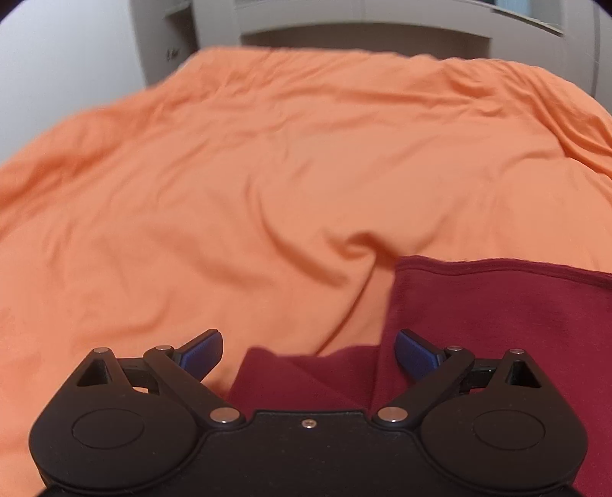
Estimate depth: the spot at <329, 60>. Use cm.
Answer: 66.8 centimeters, roughly.
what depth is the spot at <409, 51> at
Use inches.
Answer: I'd say 45.4 inches.
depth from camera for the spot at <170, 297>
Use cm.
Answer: About 20.8 centimeters.
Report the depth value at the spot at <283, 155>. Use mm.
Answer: The camera is 365 millimeters from the spot at <283, 155>.
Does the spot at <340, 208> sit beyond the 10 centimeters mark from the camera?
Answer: yes
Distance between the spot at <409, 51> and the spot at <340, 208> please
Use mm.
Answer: Around 1505 millimeters.
